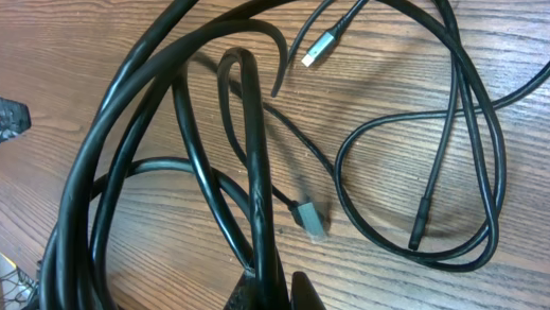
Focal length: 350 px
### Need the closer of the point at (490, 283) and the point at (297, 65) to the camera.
the point at (490, 283)

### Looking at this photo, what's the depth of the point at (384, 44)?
23.4 cm

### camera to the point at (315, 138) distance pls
26.6 cm

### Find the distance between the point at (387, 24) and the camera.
23.3 cm

